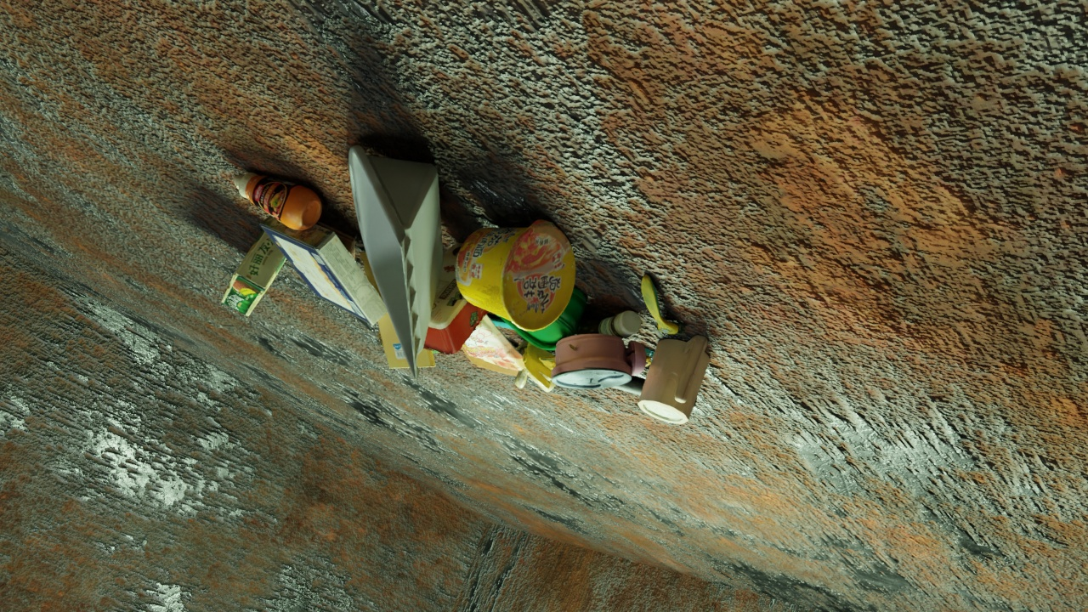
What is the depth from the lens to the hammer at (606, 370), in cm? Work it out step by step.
Edge pixels: (527, 368), (705, 372)
Actual span across the view ~ 29.9 cm
Span in pixels = sqrt((705 - 527)**2 + (372 - 368)**2) = 178 px
Focal length ~ 780 px
Distance = focal length * actual span / span in pixels = 780 * 29.9 / 178 = 131.0 cm
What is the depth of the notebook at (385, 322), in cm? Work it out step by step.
Edge pixels: (358, 254), (434, 367)
Actual span across the view ~ 22.5 cm
Span in pixels = sqrt((434 - 358)**2 + (367 - 254)**2) = 136 px
Distance = focal length * actual span / span in pixels = 780 * 22.5 / 136 = 129.0 cm
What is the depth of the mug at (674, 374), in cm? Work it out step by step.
Edge pixels: (695, 335), (665, 422)
Actual span across the view ~ 13.7 cm
Span in pixels = sqrt((695 - 665)**2 + (422 - 335)**2) = 92 px
Distance = focal length * actual span / span in pixels = 780 * 13.7 / 92 = 116.2 cm
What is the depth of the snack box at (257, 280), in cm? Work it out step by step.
Edge pixels: (274, 243), (232, 308)
Actual span across the view ~ 14.8 cm
Span in pixels = sqrt((274 - 232)**2 + (308 - 243)**2) = 77 px
Distance = focal length * actual span / span in pixels = 780 * 14.8 / 77 = 149.9 cm
